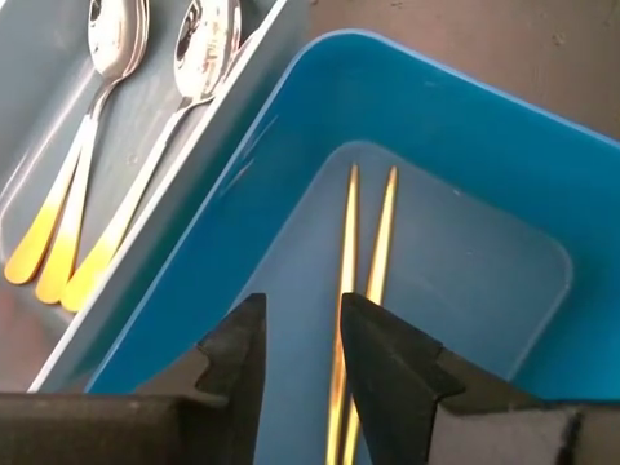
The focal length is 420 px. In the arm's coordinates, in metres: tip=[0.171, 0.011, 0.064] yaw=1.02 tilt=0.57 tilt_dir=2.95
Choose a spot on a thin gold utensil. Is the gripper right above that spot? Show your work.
Thin gold utensil: pixel (379, 270)
Going straight down, the gripper lands at: (325, 310)
Gap right in the image ≈ 0.023 m
Gap up in the image ≈ 0.016 m
Image right, in the arm's axes = (cos(yaw), sin(yaw)) = (cos(1.02), sin(1.02)) = (0.523, 0.852)
Image up, in the arm's axes = (-sin(yaw), cos(yaw)) = (-0.852, 0.523)
Move = gap right × image right + gap up × image up = 0.023 × (0.523, 0.852) + 0.016 × (-0.852, 0.523) = (-0.002, 0.028) m
New position = tip + move = (0.171, 0.011) + (-0.002, 0.028) = (0.169, 0.039) m
Distance to move = √((-0.002)² + 0.028²) = 0.028 m
Lined up (within 0.02 m)? 0.028 ≥ 0.02, so no
